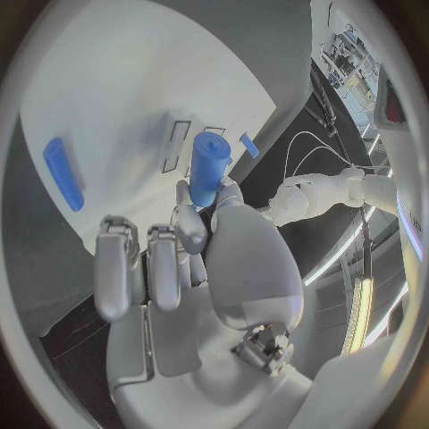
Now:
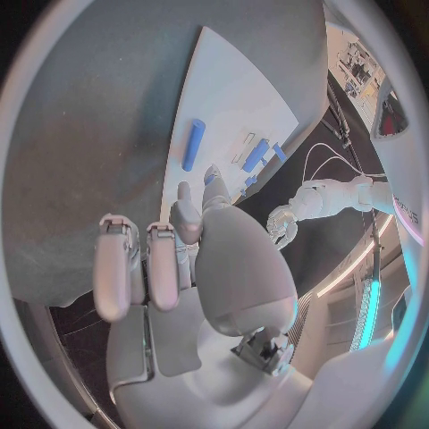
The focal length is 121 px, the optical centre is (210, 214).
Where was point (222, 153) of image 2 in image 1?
[141, 166]
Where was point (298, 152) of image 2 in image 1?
[277, 144]
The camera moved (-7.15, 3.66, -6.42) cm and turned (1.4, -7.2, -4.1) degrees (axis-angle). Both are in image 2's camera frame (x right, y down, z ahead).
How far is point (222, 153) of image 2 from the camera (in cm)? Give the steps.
In image 1: (141, 166)
Lens distortion: too large to triangulate
Estimated depth: about 18.1 cm
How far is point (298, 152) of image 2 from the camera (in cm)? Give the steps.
In image 1: (277, 144)
Lens distortion: too large to triangulate
Estimated depth: about 59.3 cm
